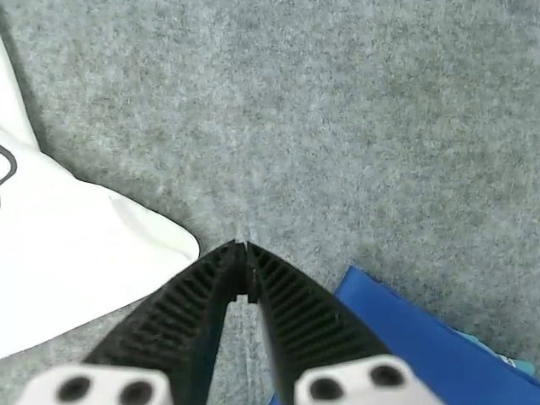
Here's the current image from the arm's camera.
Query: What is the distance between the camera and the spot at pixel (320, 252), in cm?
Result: around 25 centimetres
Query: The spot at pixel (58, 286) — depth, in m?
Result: around 0.24 metres
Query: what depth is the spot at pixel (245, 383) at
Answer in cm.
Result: around 25 centimetres
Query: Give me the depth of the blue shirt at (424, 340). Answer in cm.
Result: around 24 centimetres
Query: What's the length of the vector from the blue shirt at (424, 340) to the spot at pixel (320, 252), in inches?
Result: around 3 inches
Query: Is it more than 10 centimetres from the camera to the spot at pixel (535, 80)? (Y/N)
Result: Y
